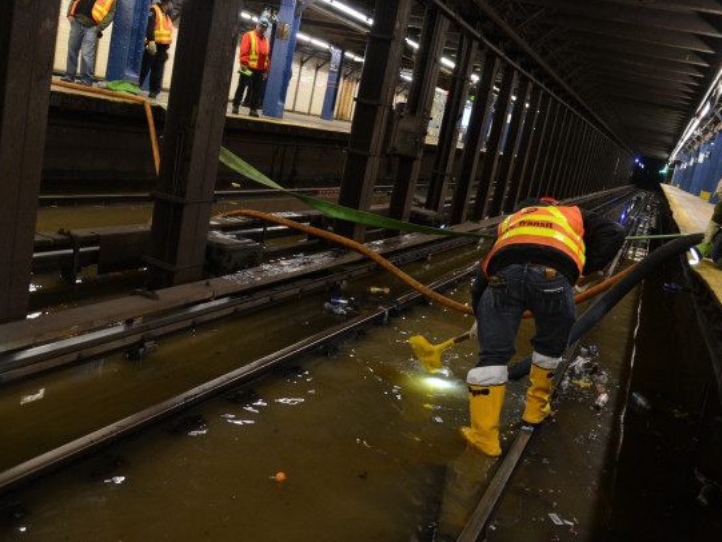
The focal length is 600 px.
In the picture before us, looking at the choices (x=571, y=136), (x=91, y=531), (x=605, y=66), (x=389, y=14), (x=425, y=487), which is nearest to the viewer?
(x=91, y=531)

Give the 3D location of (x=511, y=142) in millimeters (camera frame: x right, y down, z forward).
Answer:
(3432, -2925, 13369)

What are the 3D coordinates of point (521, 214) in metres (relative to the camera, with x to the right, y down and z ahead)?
(1.00, -0.36, 3.68)

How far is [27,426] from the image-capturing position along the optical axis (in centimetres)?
327

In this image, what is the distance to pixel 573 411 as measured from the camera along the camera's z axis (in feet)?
14.6

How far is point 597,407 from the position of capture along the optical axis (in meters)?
4.59

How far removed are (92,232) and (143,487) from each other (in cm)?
331

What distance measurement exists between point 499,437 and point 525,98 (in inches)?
411

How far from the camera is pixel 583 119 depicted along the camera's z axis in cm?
2146

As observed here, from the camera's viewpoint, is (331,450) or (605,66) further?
(605,66)

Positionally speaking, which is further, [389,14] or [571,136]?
[571,136]

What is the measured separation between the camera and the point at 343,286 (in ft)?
22.1

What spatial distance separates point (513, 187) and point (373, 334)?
1010 cm

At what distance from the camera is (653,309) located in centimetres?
881

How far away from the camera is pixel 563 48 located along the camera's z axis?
13.3 metres

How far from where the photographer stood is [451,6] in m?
8.17

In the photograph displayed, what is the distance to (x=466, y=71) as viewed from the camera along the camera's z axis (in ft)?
30.7

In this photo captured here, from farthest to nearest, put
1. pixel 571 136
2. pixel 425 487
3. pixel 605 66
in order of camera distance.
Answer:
pixel 571 136, pixel 605 66, pixel 425 487

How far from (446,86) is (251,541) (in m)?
31.1

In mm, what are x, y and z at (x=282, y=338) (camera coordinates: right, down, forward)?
(-629, 548, 5017)

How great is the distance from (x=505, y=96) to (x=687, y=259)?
19.5 feet

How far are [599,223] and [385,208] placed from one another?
784 centimetres
